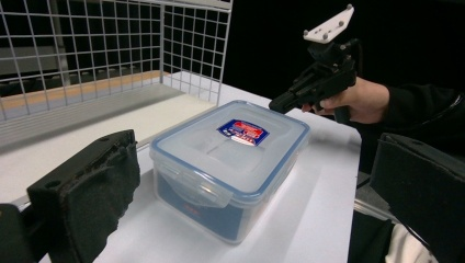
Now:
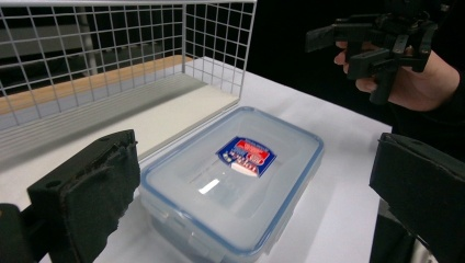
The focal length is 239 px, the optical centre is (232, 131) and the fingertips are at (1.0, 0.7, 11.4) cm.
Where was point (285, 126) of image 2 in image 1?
[274, 114]
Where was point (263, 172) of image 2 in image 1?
[259, 143]
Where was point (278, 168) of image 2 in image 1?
[271, 141]
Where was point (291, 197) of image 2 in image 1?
[285, 160]
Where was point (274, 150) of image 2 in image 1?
[267, 129]
